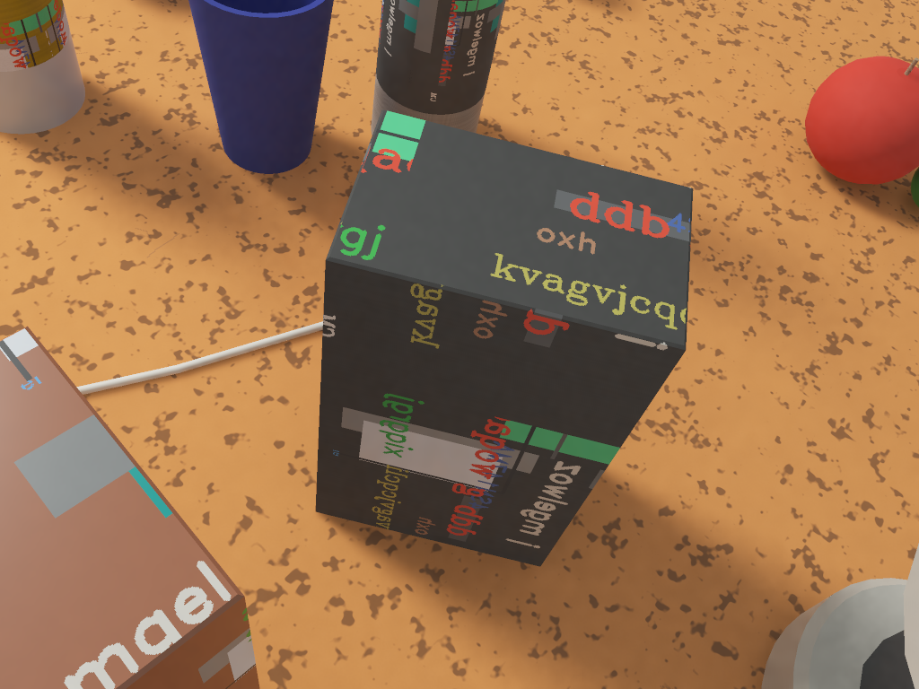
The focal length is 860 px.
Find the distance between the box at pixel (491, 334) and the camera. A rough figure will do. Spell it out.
twenty-three centimetres
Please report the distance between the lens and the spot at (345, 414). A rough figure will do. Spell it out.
twenty-nine centimetres
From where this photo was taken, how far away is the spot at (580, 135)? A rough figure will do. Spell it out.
fifty-two centimetres
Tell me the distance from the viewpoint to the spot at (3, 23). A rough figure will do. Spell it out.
forty centimetres
